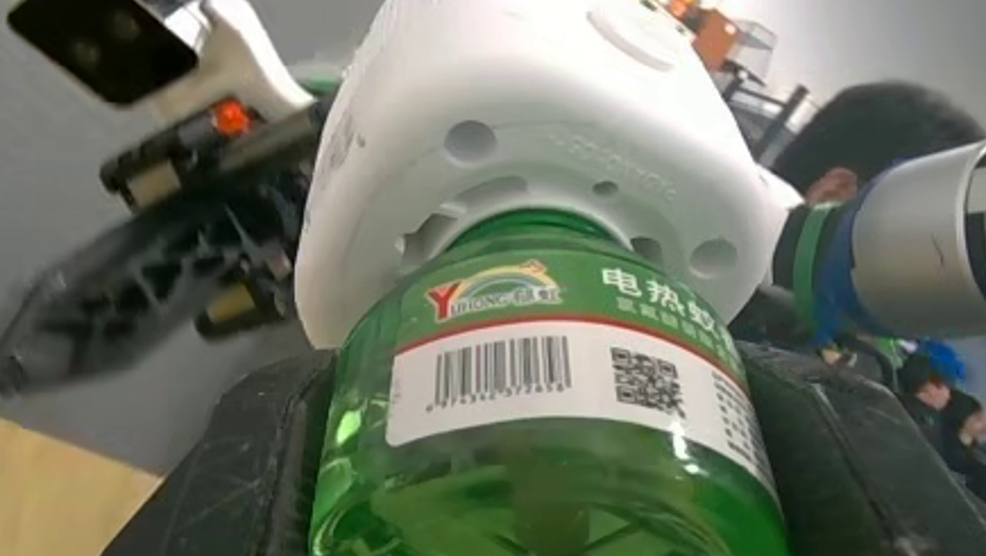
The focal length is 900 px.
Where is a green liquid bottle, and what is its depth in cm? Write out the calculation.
Location: (545, 514)
Edge pixels: (315, 497), (754, 424)
Size in the image = sqrt((754 - 315)^2 + (497 - 424)^2) = 445 px
Real size ≈ 3.6 cm
Depth = focal length * real size / size in the image = 900 * 3.6 / 445 = 7.3 cm
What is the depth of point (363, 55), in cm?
11.9
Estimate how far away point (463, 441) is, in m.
0.066
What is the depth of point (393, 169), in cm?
10.2
